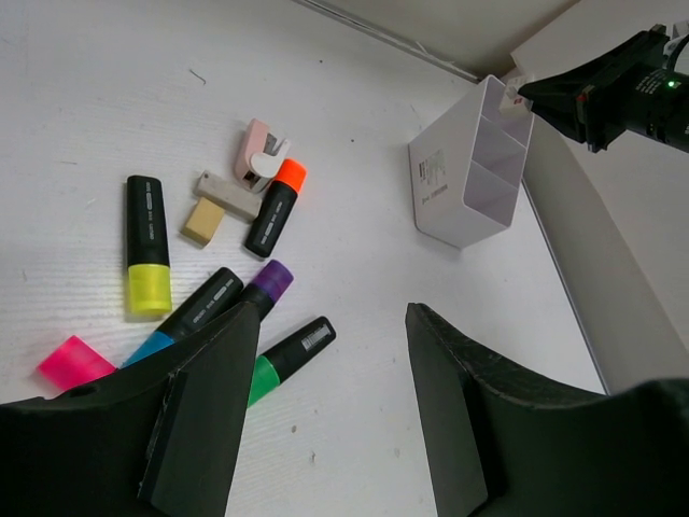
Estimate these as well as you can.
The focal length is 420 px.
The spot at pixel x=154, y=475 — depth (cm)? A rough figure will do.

about 7 centimeters

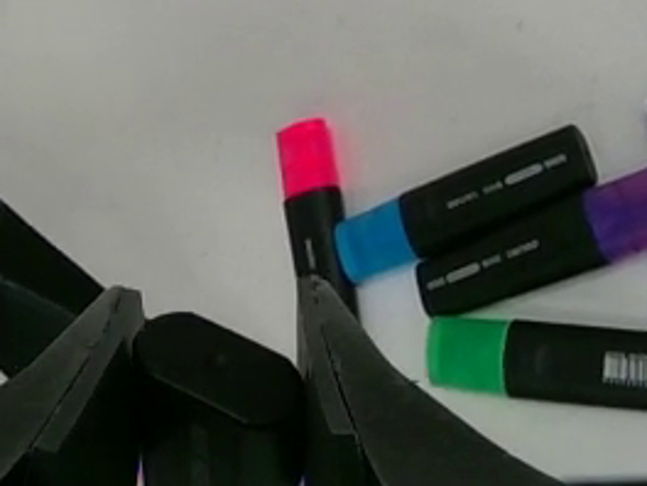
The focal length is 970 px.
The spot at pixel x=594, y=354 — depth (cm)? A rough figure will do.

about 33 centimeters

